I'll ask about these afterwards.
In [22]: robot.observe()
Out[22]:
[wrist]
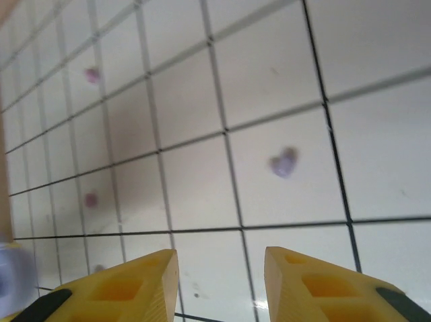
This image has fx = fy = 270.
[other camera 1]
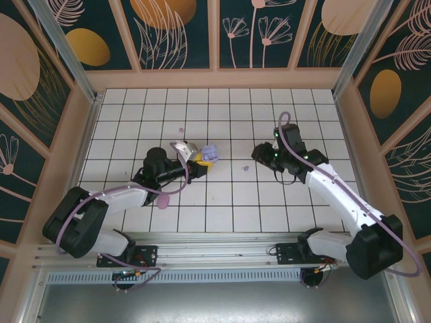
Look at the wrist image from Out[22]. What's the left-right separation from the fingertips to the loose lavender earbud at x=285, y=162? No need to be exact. Right by 6 cm
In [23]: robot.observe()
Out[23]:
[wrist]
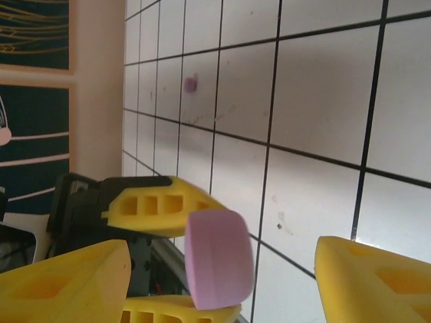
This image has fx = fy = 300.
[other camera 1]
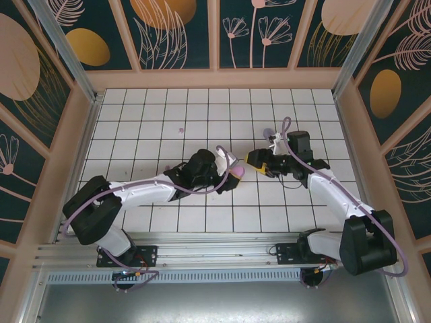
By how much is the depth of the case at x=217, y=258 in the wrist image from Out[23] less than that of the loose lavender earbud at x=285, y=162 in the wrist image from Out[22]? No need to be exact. 12 cm
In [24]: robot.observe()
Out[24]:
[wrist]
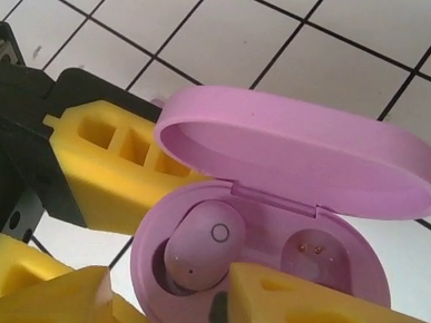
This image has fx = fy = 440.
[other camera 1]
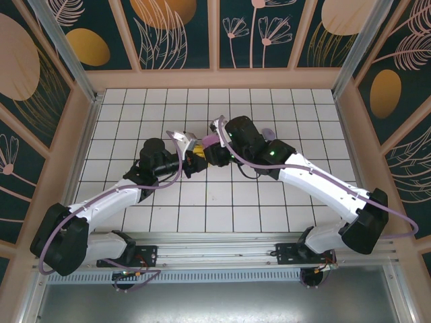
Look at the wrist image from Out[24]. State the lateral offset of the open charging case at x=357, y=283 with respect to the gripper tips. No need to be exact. Right by 4 cm
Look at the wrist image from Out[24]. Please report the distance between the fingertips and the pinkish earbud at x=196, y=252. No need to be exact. About 1 cm
